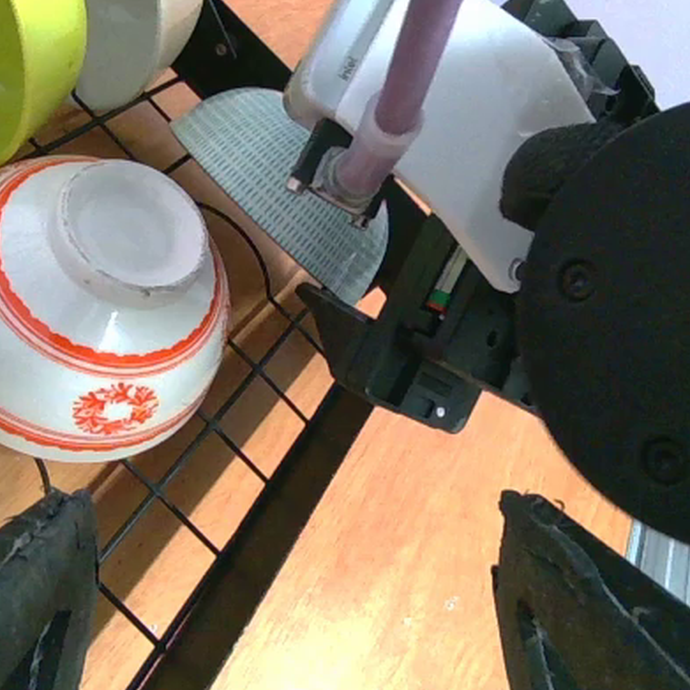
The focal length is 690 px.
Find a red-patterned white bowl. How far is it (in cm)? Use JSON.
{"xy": [66, 300], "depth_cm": 20.3}
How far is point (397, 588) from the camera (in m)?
0.31
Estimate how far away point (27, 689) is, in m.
0.08
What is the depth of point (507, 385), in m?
0.20
